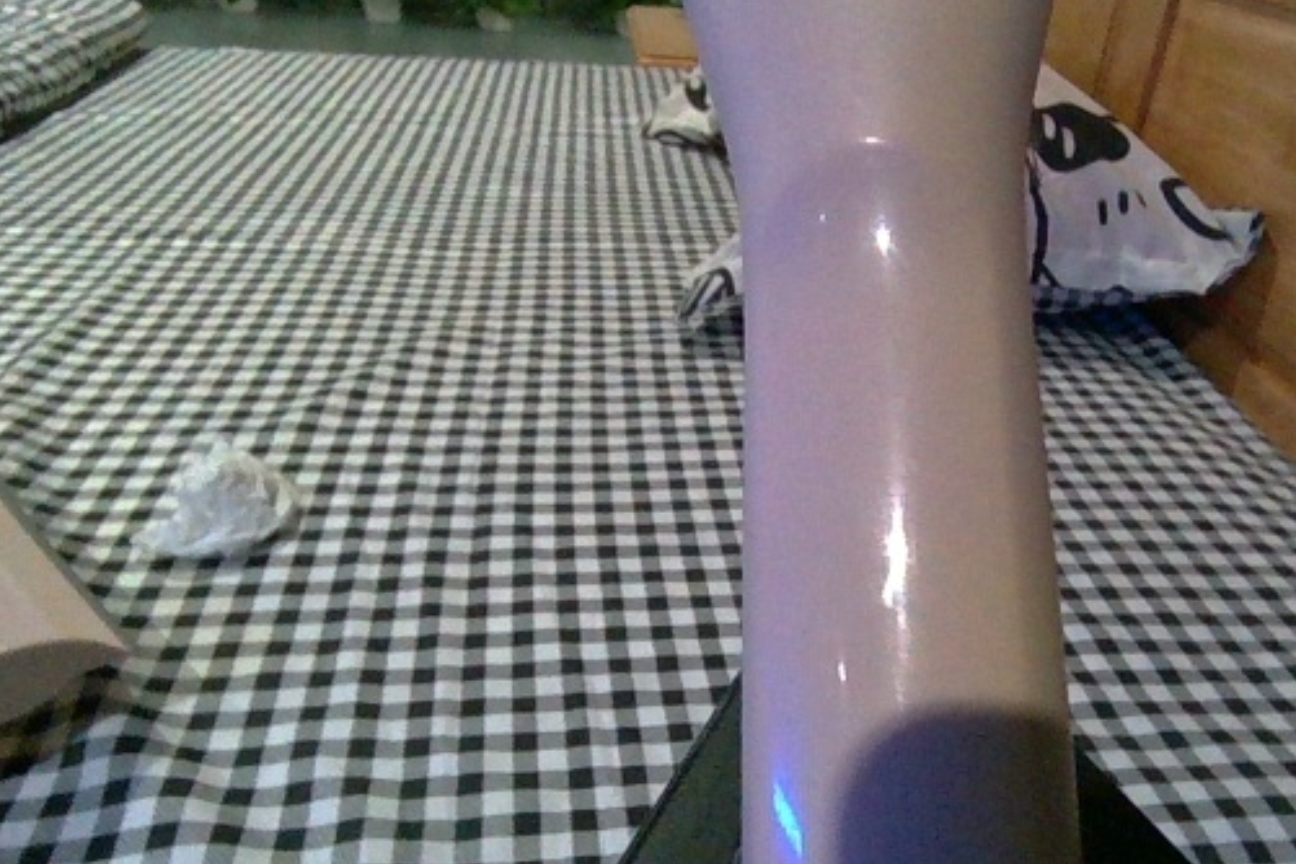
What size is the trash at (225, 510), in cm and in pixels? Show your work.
Actual span ≈ 6.0 cm
Opposite edges: (197, 557), (257, 458)
Span in pixels = √((257 - 197)² + (557 - 458)²) = 116 px
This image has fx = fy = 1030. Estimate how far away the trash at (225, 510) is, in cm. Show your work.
Distance from the camera = focal length · actual span / span in pixels = 1030 · 6.0 / 116 = 53.3 cm
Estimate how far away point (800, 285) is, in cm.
8.1
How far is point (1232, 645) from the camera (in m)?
0.517
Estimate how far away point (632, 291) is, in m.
0.822
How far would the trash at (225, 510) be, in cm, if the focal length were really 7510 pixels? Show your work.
Distance from the camera = focal length · actual span / span in pixels = 7510 · 6.0 / 116 = 388.4 cm
